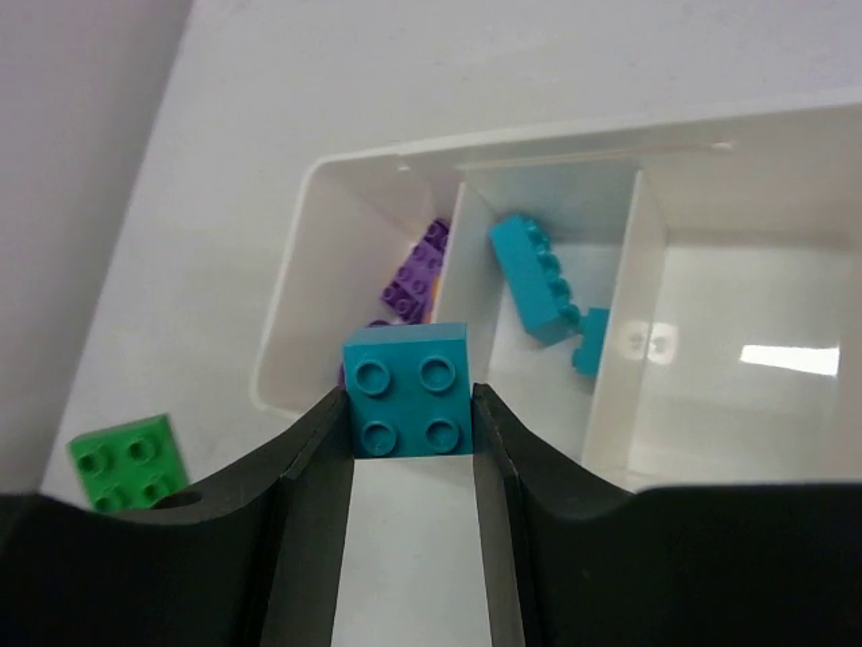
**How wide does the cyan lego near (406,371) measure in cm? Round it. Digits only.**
3

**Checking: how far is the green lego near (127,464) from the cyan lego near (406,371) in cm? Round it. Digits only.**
11

